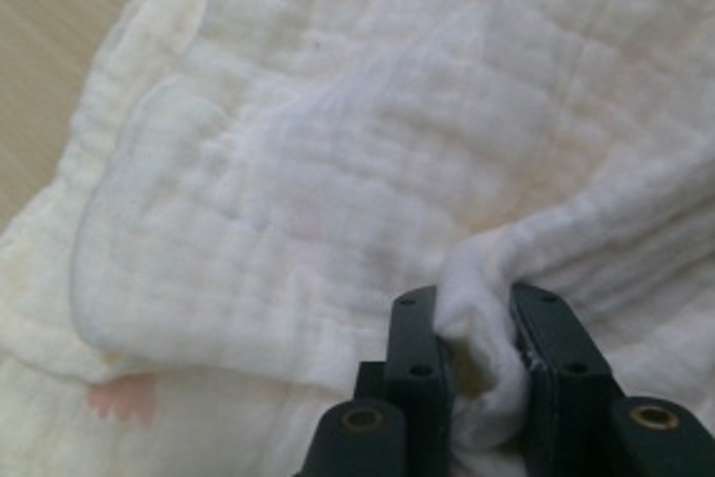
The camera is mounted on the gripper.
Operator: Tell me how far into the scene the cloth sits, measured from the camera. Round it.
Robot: 11 centimetres.
